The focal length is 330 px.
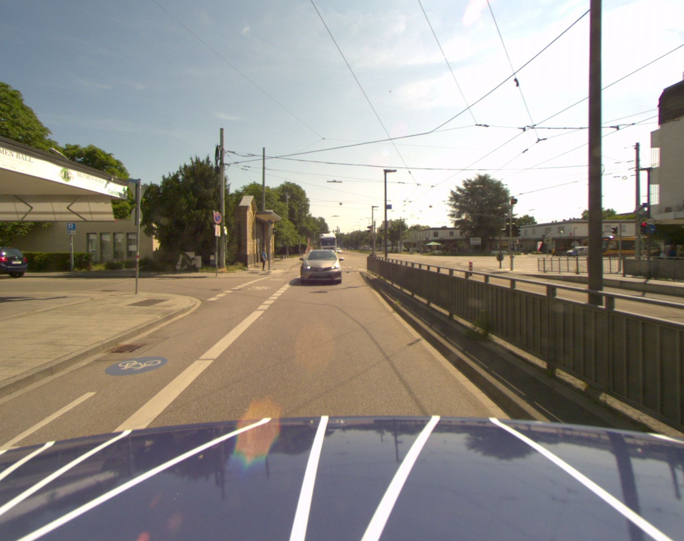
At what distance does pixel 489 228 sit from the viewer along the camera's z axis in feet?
255

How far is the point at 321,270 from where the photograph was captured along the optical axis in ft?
43.4

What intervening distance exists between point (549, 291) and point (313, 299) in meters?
9.31

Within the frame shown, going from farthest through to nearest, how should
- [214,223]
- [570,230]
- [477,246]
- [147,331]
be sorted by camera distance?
[477,246] → [570,230] → [214,223] → [147,331]

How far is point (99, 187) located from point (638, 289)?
18265 millimetres

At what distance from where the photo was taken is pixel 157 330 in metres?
6.84

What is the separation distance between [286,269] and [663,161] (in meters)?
27.8

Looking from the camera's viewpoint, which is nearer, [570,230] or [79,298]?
[79,298]

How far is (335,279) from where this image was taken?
1339 centimetres

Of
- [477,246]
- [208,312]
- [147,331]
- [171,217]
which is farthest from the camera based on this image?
[477,246]

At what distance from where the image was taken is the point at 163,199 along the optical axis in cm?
1800

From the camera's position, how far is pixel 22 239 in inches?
880

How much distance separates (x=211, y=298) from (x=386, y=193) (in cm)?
813

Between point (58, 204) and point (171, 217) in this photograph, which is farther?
point (171, 217)

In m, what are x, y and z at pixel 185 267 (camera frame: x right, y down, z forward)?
(-9.08, -0.16, 18.45)

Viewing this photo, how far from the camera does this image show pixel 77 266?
59.5 feet

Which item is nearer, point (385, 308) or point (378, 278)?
point (385, 308)

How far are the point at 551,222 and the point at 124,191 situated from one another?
280 ft

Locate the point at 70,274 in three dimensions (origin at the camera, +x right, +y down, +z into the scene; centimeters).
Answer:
(-1527, 23, 1760)

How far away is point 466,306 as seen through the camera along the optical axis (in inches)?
225

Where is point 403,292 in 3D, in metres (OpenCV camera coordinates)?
(1.94, 0.69, 10.86)

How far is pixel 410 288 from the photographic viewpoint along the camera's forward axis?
957cm

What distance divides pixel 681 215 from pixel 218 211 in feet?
93.6
